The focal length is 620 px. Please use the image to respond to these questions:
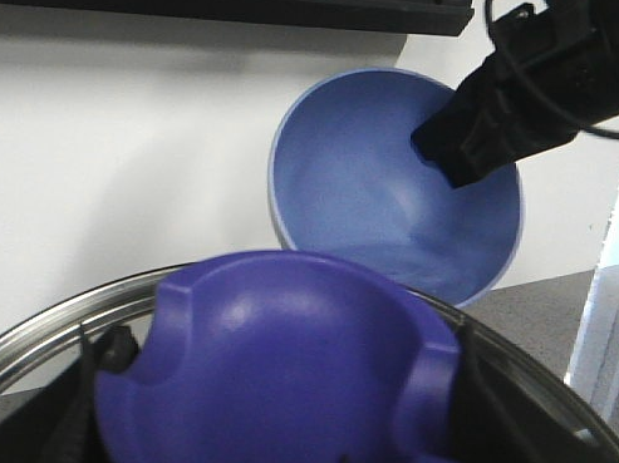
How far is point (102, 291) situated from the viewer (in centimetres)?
19.1

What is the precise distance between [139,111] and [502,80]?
275 mm

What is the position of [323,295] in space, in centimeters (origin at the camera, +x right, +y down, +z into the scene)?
(0.3, 1.2, 11.9)

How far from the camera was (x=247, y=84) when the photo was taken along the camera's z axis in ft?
1.643

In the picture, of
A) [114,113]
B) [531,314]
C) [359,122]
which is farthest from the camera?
[531,314]

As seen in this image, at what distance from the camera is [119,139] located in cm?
46.5

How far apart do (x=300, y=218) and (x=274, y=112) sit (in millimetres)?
203

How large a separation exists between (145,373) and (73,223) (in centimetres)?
40.6

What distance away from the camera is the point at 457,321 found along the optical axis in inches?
7.72

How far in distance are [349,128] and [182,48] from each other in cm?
17.7

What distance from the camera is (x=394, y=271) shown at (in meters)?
0.347

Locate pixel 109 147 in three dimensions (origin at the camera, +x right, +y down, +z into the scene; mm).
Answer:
(-152, -64, 463)

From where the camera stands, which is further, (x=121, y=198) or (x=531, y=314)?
(x=531, y=314)

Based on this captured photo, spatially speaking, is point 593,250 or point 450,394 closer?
point 450,394

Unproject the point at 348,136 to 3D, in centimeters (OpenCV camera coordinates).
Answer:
(2.3, -5.6, 36.1)

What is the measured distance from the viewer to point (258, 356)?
0.363ft

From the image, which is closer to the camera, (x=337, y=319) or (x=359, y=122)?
(x=337, y=319)

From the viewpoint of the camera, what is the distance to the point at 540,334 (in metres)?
0.670

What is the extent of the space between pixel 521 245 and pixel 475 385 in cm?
69.0

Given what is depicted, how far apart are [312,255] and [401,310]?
21 mm

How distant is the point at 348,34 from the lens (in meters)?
0.532

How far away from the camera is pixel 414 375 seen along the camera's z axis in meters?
0.104

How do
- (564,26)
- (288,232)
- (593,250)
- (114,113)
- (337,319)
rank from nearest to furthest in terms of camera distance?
(337,319) < (564,26) < (288,232) < (114,113) < (593,250)
